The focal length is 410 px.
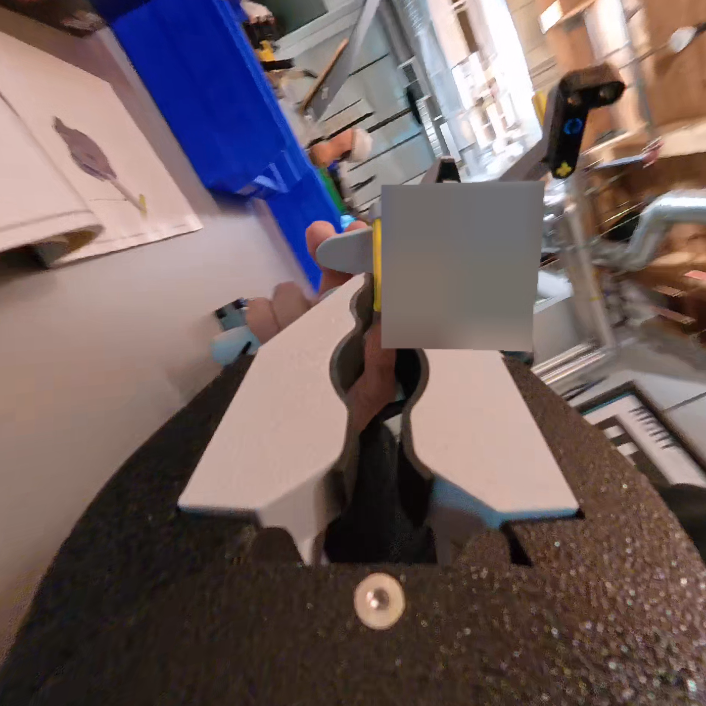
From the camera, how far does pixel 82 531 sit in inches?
2.63

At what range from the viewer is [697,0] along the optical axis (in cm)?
229.0

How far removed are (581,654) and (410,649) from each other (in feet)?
0.063

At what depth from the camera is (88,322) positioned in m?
0.193

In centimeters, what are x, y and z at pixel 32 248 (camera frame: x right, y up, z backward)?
(-13.4, 4.6, -18.0)

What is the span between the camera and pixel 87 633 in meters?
0.056

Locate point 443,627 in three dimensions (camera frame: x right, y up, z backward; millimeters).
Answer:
(11, -32, -50)

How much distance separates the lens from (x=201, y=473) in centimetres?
7.4

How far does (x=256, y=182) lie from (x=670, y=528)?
0.461 metres

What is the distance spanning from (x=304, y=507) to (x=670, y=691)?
5.0cm

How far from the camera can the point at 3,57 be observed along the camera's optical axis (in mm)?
216

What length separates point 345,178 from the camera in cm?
297.5

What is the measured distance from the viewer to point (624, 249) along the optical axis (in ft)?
10.301

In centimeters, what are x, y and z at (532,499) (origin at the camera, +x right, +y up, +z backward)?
(3.0, -2.3, -6.6)

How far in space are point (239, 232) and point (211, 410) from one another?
429 millimetres

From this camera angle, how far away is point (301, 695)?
0.152 ft
